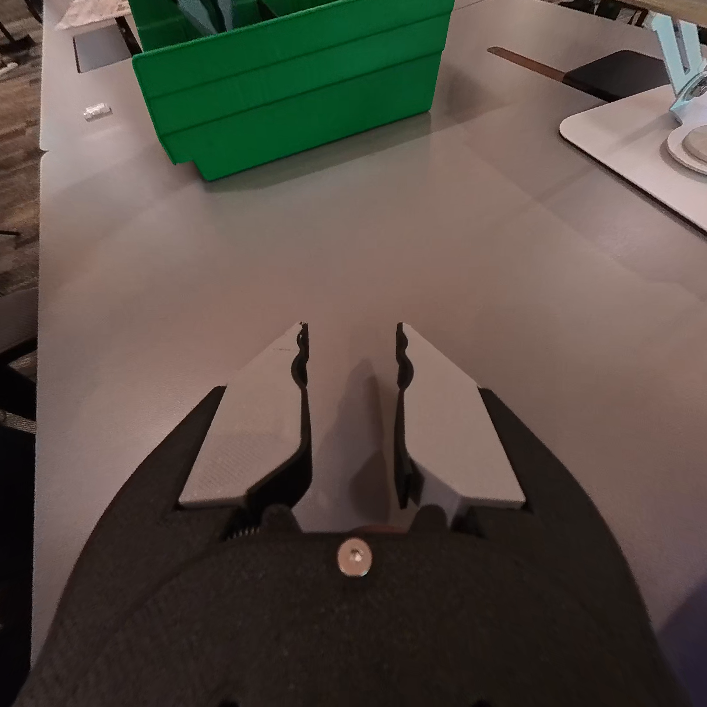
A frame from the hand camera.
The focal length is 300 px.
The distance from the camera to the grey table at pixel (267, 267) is 24.6 cm.
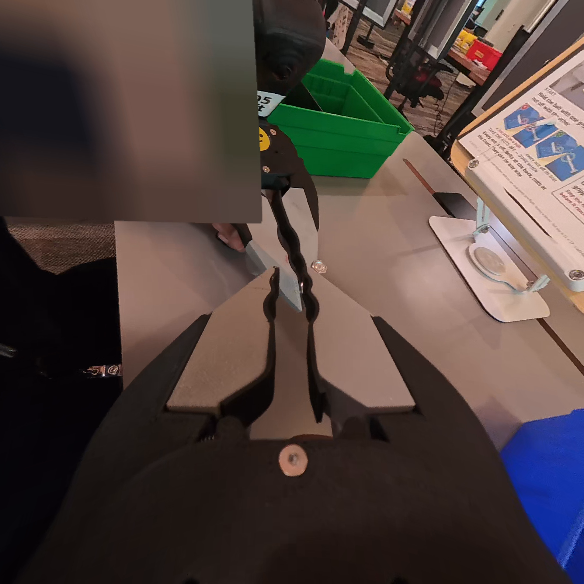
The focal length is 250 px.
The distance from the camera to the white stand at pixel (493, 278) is 42.0 cm.
